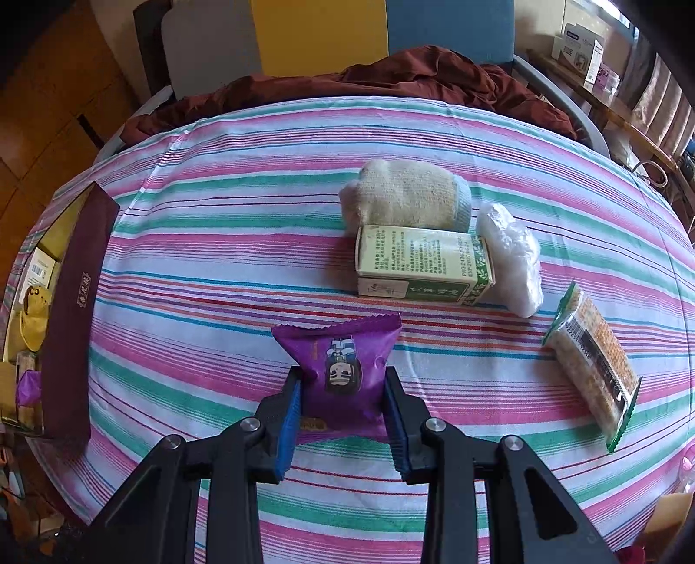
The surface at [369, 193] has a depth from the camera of fourteen centimetres.
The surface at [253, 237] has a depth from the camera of eighteen centimetres.
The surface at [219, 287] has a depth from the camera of seventeen centimetres.
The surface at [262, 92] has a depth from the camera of twenty-six centimetres.
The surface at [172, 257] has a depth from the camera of eighteen centimetres.
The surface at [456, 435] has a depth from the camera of seven centimetres.
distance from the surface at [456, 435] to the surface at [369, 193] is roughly twelve centimetres
